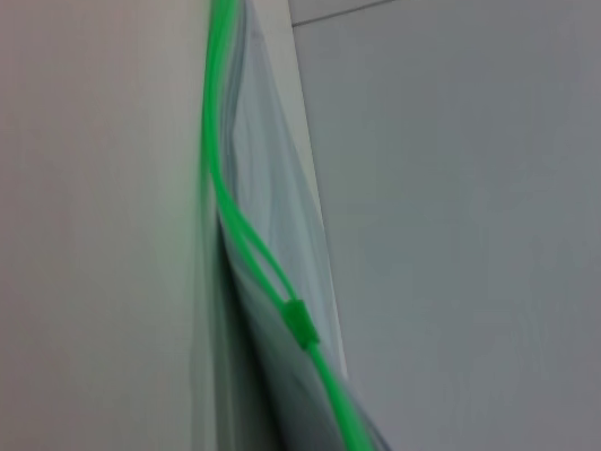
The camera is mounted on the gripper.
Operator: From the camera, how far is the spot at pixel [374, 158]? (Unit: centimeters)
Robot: ~54.1 cm
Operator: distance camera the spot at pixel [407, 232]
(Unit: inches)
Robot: ~19.8 in
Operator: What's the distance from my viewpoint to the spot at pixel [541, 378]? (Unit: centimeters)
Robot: ~44.1 cm
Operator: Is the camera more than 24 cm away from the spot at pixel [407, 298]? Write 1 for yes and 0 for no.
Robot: 1
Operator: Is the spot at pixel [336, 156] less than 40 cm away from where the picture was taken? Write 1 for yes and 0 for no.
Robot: 0
